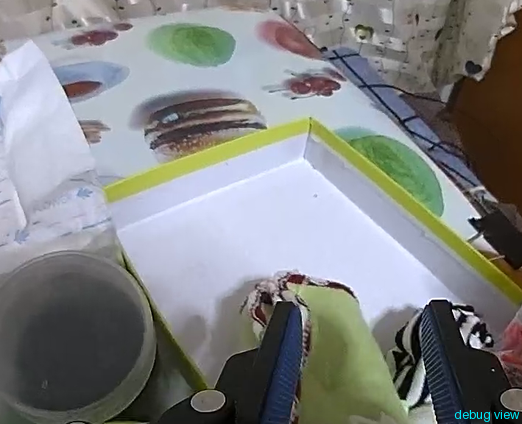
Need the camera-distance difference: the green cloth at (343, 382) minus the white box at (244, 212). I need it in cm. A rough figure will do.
approx. -13 cm
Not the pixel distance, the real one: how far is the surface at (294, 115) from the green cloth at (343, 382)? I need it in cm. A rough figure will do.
approx. 25 cm
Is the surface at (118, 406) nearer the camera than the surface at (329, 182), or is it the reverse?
the surface at (118, 406)
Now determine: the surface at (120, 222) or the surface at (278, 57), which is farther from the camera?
the surface at (278, 57)
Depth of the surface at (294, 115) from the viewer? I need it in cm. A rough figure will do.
approx. 35 cm
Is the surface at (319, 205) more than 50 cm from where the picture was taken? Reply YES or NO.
NO
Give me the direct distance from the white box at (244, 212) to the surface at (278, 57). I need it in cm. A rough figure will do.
approx. 21 cm
